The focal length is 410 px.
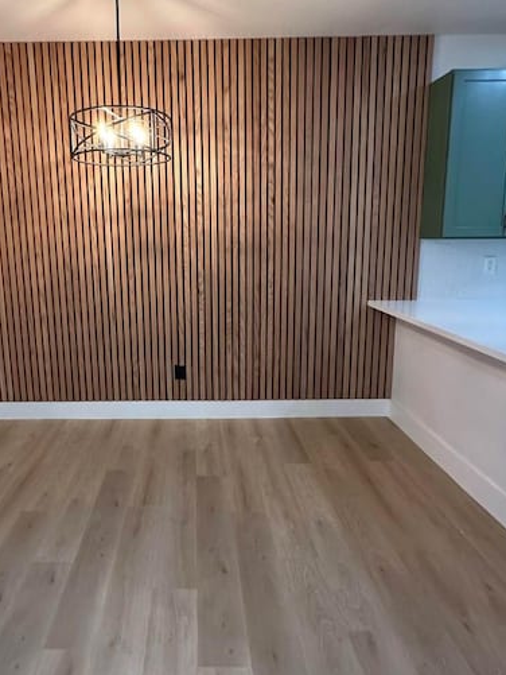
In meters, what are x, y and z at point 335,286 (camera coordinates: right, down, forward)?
(0.62, -0.44, 3.45)

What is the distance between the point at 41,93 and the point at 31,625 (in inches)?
130

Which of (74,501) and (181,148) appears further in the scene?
(181,148)

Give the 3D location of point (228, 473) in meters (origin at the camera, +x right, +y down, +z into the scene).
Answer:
(-0.20, 0.85, 2.71)

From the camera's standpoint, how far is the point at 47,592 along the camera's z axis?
5.71ft

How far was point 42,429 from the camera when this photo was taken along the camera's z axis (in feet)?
10.3

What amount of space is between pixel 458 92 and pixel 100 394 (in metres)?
3.46

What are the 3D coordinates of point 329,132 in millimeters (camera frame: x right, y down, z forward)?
(545, -1594, 3156)

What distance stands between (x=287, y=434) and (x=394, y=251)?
1682 millimetres

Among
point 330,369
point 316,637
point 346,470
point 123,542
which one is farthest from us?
point 330,369

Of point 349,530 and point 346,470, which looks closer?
point 349,530

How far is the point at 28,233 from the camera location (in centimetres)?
296

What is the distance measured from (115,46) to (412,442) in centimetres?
368

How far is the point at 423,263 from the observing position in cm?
351

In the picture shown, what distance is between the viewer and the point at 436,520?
2.46 m

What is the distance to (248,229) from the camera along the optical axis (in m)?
3.22

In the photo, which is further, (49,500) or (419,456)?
(419,456)

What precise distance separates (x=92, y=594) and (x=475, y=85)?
3.73 metres

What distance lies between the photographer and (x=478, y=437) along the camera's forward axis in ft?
8.76

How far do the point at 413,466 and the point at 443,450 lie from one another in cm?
22

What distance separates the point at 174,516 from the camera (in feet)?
7.44

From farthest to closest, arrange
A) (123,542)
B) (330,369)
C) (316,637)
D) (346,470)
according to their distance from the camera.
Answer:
(330,369) > (346,470) > (123,542) > (316,637)

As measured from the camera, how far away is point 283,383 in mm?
3553
